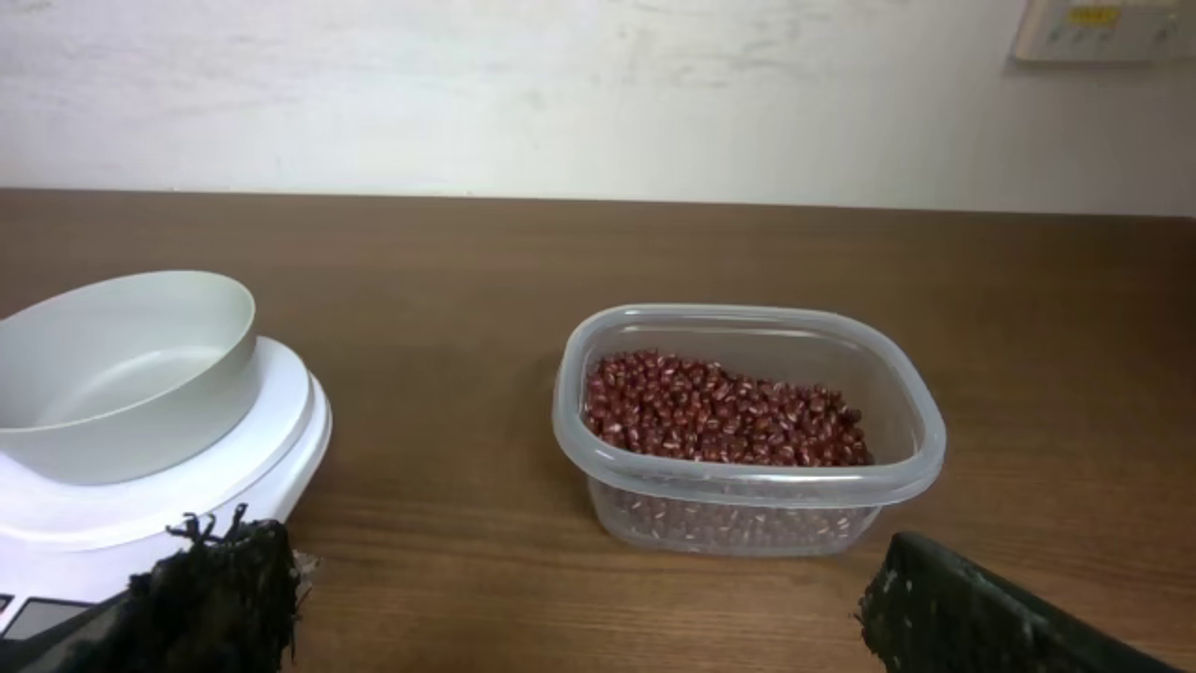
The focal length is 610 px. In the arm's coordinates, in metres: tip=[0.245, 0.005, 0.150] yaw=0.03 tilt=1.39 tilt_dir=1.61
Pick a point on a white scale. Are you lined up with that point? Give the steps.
White scale: pixel (85, 539)
Where the gripper would land if it went straight down: below the image
Error right in the image ≈ -0.212 m
Error up in the image ≈ 0.095 m
Image right, in the arm's axes = (cos(yaw), sin(yaw)) = (cos(0.03), sin(0.03)) = (1.000, 0.030)
Image up, in the arm's axes = (-sin(yaw), cos(yaw)) = (-0.030, 1.000)
Move = error right × image right + error up × image up = -0.212 × (1.000, 0.030) + 0.095 × (-0.030, 1.000) = (-0.215, 0.089) m
New position = tip + move = (0.245, 0.005) + (-0.215, 0.089) = (0.030, 0.094) m
Length of the move = √((-0.215)² + 0.089²) = 0.233 m
Lined up (within 0.02 m)? 0.233 ≥ 0.02, so no
